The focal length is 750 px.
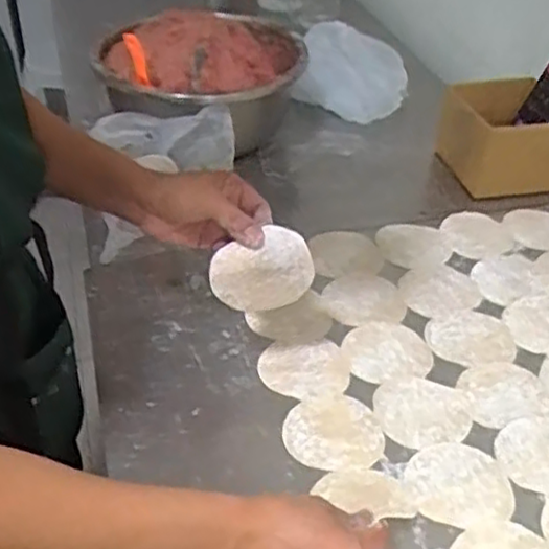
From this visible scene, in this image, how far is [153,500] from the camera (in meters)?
0.465

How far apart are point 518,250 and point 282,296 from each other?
34.2 cm

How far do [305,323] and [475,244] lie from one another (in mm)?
235

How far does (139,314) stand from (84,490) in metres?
0.336

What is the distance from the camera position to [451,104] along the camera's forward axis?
0.977m

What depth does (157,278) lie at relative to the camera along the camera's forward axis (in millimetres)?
814

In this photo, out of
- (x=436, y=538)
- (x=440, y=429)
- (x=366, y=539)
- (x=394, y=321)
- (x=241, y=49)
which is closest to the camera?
(x=366, y=539)

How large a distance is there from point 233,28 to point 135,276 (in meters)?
0.379

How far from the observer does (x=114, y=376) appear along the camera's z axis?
0.743 metres

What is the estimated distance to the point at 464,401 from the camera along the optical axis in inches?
27.06

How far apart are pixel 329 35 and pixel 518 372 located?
61.8 cm

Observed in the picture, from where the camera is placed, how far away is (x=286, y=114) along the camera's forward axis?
3.341ft

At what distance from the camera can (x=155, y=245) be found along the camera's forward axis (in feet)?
2.785

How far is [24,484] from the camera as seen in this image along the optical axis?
41.7 cm

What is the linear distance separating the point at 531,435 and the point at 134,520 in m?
0.372

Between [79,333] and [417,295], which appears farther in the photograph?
[417,295]

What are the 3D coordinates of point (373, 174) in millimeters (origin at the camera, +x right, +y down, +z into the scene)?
(138, -139, 1037)

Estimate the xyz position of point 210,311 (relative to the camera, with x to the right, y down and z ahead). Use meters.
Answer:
(-0.066, 0.038, 0.772)

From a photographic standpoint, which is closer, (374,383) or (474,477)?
(474,477)

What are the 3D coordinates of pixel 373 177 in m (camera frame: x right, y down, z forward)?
(0.138, -0.135, 1.037)

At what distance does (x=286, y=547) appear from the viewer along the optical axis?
49.6cm

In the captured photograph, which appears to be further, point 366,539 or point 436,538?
point 436,538

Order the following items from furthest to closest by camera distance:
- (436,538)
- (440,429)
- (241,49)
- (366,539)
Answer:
1. (241,49)
2. (440,429)
3. (436,538)
4. (366,539)
